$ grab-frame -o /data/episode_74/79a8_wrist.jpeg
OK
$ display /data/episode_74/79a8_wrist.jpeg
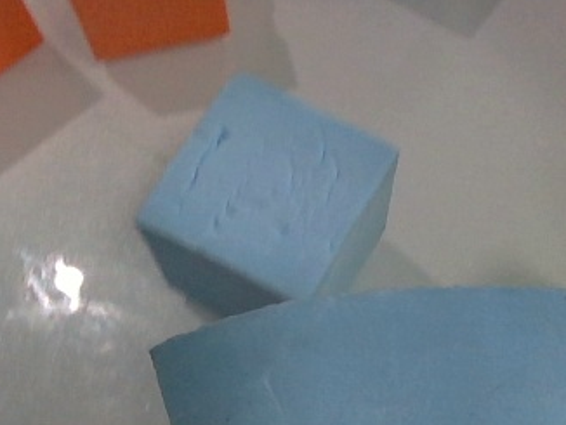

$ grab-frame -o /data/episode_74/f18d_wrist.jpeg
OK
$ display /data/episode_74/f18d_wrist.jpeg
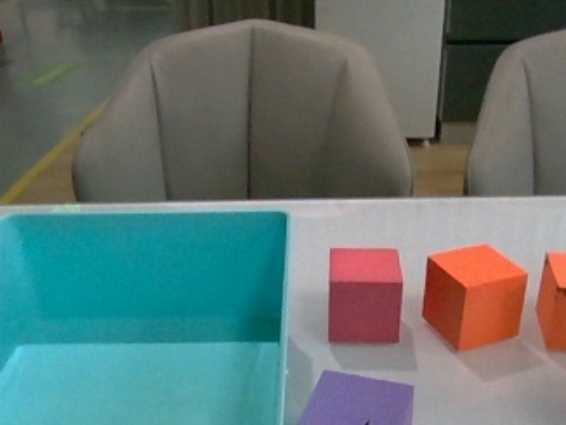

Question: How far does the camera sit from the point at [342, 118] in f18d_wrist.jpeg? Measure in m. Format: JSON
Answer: {"result_m": 0.991}

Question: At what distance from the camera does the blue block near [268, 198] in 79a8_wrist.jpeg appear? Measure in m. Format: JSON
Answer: {"result_m": 0.204}

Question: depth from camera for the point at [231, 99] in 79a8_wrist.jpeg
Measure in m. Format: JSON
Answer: {"result_m": 0.221}

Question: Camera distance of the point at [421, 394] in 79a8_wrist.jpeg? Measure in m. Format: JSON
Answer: {"result_m": 0.082}

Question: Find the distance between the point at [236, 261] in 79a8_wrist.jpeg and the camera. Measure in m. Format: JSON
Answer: {"result_m": 0.195}

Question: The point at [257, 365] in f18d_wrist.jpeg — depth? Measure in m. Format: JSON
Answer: {"result_m": 0.541}

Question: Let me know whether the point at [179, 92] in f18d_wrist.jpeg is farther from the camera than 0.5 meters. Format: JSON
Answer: {"result": true}

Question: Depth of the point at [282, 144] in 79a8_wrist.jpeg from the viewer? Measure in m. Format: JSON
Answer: {"result_m": 0.213}

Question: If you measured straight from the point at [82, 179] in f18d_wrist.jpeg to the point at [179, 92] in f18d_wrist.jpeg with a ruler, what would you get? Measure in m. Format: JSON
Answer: {"result_m": 0.195}

